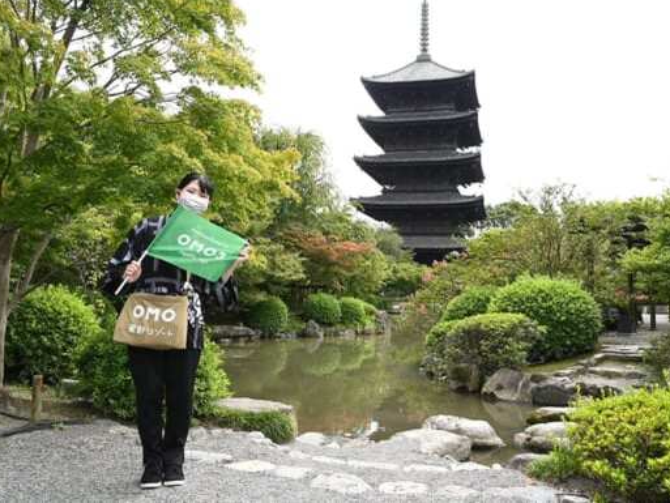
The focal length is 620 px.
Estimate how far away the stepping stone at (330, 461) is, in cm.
427.3
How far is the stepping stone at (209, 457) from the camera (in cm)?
388.1
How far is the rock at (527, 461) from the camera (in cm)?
460.9
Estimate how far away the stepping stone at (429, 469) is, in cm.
410.2
